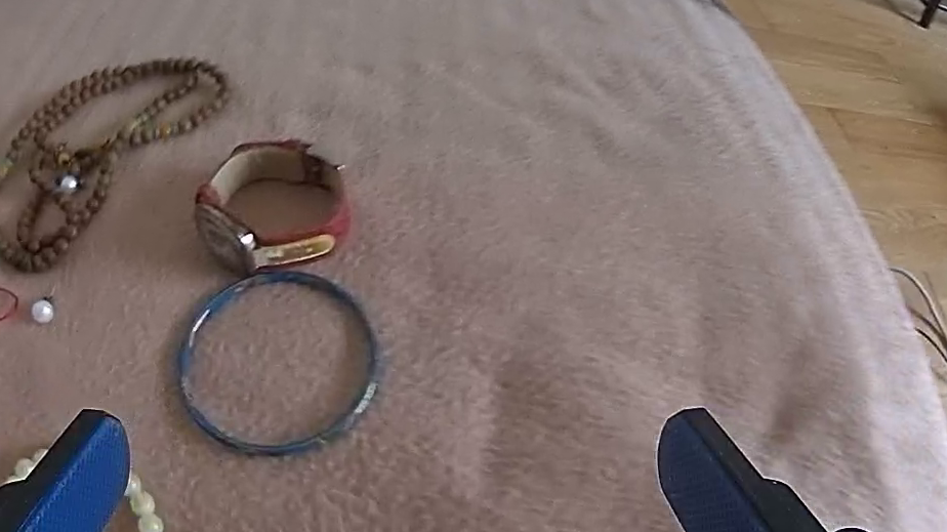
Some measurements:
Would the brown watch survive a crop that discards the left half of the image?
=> no
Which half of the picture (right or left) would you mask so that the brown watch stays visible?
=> right
